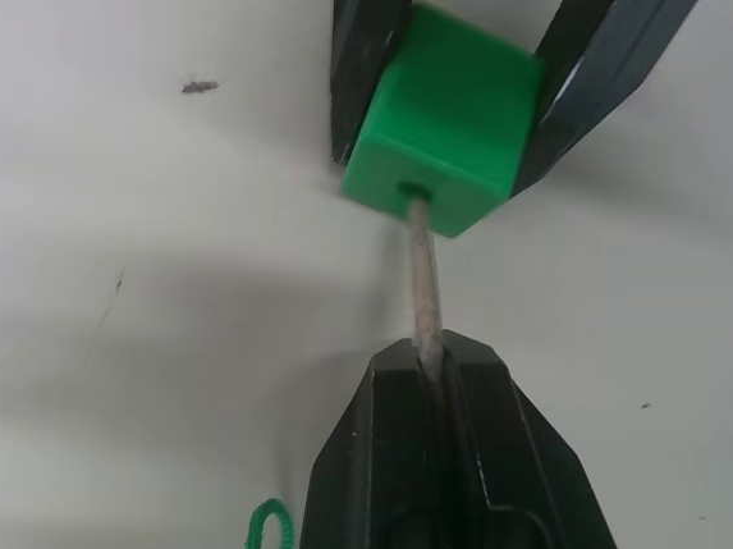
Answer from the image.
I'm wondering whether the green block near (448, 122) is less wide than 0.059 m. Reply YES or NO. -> YES
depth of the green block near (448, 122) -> The scene depth at the green block near (448, 122) is 0.089 m.
